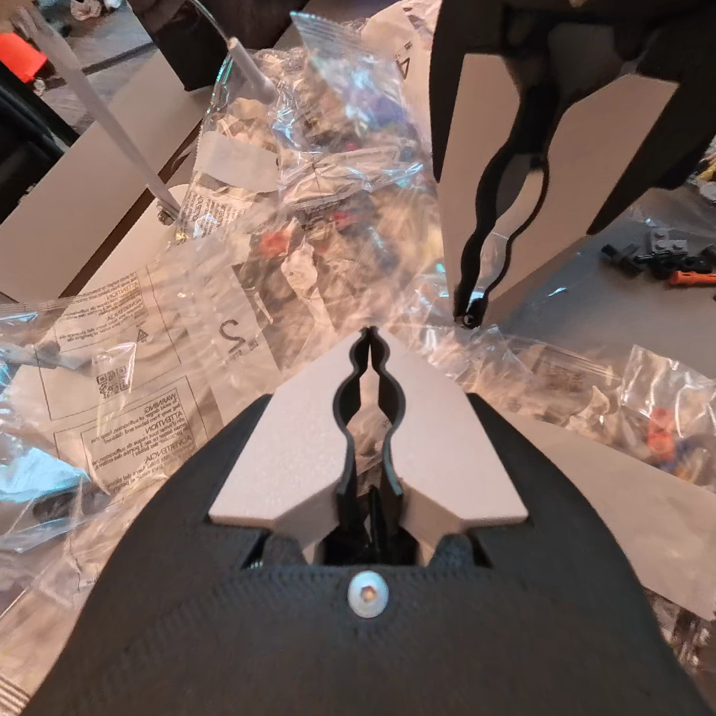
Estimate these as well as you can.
Which object, point <606, 359> or point <671, 466>, has more distance to the camera?
Point <606, 359>
What's the distance between point <686, 499> and point <476, 508>? Round it.
Roughly 0.11 meters
From this vantage point, how far off is point <21, 43>? Round it.
Roughly 2.26 meters
Of the two, point <619, 333> and point <499, 429>, which one is farther back?
Point <619, 333>
Which is closer: point <686, 499>, point <476, 508>?
Point <476, 508>
